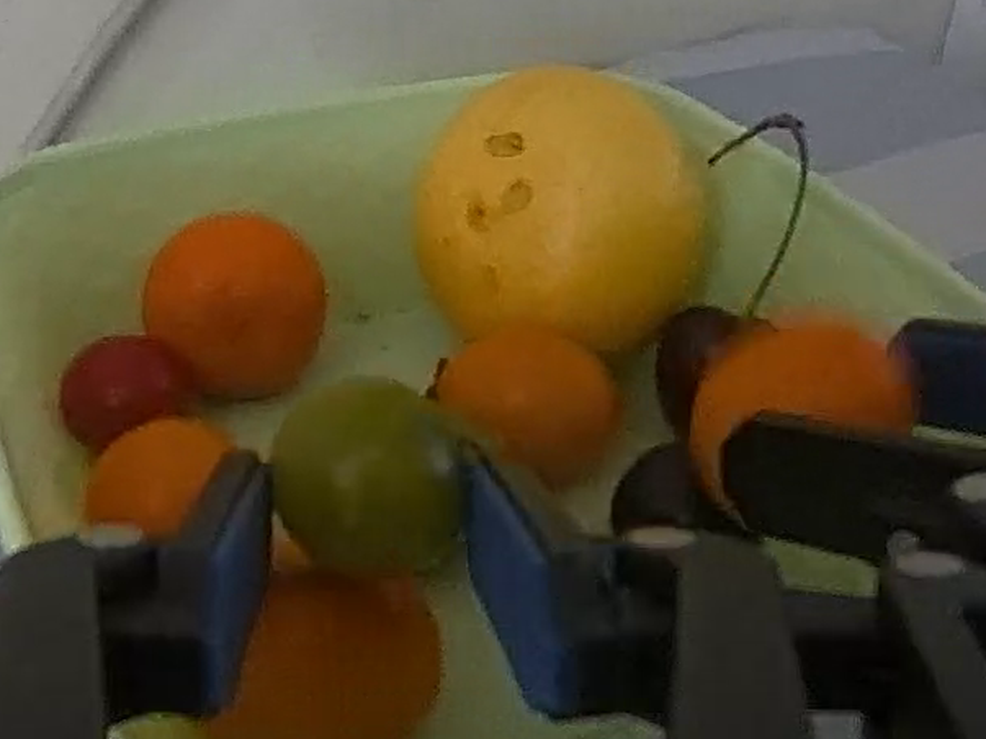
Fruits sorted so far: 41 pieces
(1) For the green fruit at (368, 476), is its width over 5 centimeters? (Y/N)
Solution: N
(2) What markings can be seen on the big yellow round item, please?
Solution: A few brownish spots
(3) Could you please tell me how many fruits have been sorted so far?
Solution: 41 pieces
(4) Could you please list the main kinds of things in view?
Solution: Round fruits, a light green container, gripper jaws
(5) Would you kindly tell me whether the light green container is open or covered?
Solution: Open
